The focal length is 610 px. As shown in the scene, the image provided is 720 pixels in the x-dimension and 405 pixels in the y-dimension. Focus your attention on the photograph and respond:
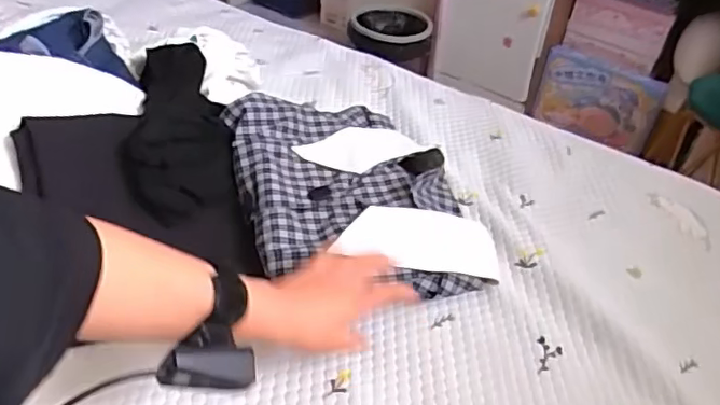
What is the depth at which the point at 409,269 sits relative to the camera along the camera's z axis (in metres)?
0.691

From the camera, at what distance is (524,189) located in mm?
884

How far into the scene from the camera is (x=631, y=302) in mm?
728

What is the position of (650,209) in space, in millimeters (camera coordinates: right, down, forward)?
(421, 10, 883)

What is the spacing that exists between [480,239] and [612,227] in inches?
9.34

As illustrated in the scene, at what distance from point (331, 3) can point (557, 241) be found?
1.676 m

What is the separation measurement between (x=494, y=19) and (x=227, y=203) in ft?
3.982

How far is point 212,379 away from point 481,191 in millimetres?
519

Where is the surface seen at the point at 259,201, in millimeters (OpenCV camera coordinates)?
(-122, -1, 739)

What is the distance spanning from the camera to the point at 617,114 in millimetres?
1724

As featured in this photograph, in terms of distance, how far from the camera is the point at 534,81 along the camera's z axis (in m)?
1.851

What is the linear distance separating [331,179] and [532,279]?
280 millimetres

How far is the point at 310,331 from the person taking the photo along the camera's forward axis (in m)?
0.549

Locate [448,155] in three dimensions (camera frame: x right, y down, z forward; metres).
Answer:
(0.136, -0.072, 0.930)

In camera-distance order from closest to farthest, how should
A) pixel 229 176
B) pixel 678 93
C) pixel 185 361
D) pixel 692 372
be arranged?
pixel 185 361
pixel 692 372
pixel 229 176
pixel 678 93

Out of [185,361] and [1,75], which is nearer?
[185,361]

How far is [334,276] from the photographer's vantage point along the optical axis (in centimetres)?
59.9

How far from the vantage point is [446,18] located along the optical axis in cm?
182.9

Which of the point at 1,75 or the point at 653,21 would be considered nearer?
the point at 1,75

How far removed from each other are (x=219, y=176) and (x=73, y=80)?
0.207 metres

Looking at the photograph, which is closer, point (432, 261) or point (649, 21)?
point (432, 261)

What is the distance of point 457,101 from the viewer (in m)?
1.089

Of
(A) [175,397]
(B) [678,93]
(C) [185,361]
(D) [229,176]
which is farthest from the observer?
(B) [678,93]
